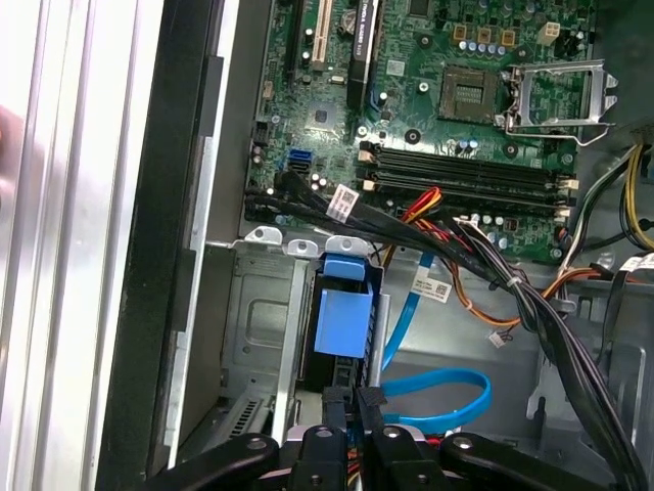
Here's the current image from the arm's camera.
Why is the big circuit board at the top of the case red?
The big circuit board isn't red; it is green.
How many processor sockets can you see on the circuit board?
There is one processor socket on the board.
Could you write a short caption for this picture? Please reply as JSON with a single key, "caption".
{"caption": "A black gripper reaches into an open computer case with a circuit board and bundled cables"}
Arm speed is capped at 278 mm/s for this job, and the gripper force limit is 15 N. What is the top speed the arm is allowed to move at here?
278 mm/s
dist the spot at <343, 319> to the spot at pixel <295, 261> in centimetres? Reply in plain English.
As the crow flies, the spot at <343, 319> to the spot at pixel <295, 261> is 3.1 cm.
